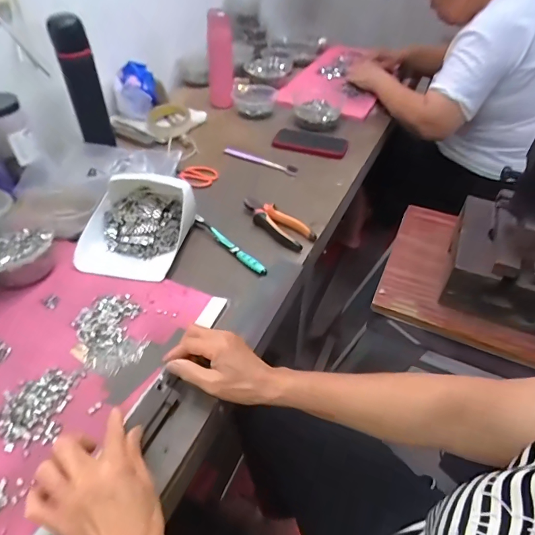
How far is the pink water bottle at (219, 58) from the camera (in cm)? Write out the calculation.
Edge pixels: (218, 8), (221, 108)
Actual size across the view ~ 25.9 cm
Size in pixels = sqrt((221 - 218)**2 + (108 - 8)**2) = 100 px
Focal length ~ 390 px
Distance = focal length * actual size / size in pixels = 390 * 25.9 / 100 = 101.0 cm
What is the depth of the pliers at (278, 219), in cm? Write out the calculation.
Edge pixels: (245, 198), (314, 241)
Actual size across the view ~ 14.2 cm
Size in pixels = sqrt((314 - 245)**2 + (241 - 198)**2) = 81 px
Distance = focal length * actual size / size in pixels = 390 * 14.2 / 81 = 68.4 cm
